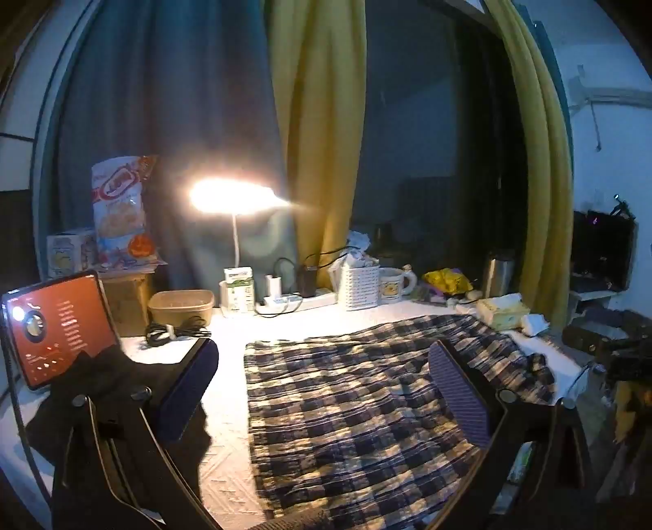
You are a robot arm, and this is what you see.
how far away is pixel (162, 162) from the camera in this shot 0.478 metres
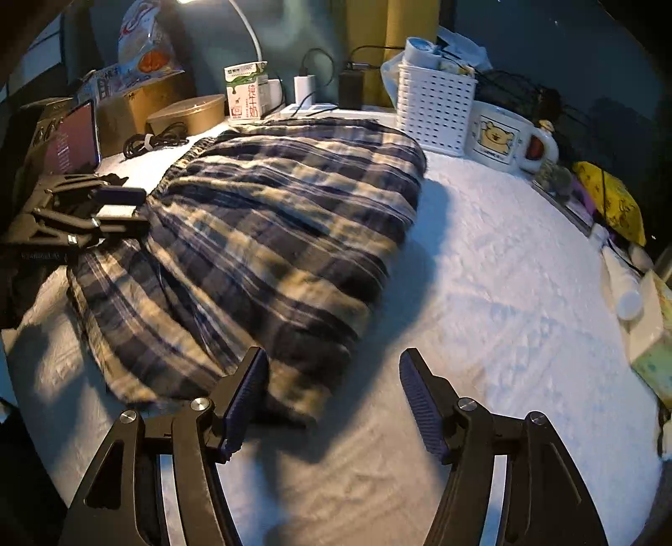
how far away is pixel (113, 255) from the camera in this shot 0.155 metres
